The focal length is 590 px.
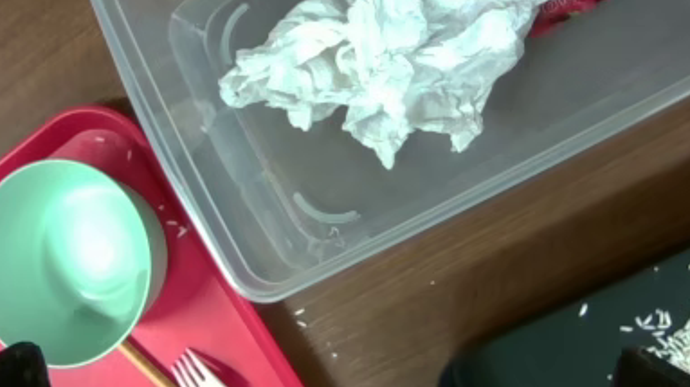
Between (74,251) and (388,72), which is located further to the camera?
(74,251)

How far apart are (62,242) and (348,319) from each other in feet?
0.632

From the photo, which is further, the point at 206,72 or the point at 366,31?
the point at 206,72

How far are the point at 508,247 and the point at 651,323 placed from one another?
83 mm

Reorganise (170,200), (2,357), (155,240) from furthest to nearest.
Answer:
1. (170,200)
2. (155,240)
3. (2,357)

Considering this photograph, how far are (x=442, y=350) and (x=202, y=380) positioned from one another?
5.76 inches

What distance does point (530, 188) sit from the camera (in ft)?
1.093

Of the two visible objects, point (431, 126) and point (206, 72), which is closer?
point (431, 126)

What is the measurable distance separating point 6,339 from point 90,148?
4.88 inches

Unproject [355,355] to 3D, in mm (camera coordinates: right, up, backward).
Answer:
(6, -95, -353)

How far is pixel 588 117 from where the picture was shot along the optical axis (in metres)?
0.322

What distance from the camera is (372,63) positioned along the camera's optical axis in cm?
30.1

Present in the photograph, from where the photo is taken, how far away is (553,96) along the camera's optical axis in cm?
32.6

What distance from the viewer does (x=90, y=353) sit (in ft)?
1.093

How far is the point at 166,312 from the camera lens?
1.216 ft

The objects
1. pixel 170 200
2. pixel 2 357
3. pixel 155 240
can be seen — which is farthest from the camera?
pixel 170 200

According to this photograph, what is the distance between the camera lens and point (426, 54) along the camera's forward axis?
302mm

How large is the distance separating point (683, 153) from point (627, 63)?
57mm

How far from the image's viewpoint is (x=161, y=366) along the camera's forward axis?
0.373 meters

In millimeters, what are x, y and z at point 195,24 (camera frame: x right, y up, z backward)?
(-93, 105, -354)

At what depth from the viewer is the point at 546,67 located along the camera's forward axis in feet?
1.068

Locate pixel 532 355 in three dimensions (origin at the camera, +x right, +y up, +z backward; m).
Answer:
(0.104, -0.090, -0.333)

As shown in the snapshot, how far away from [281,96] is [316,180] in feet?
0.190
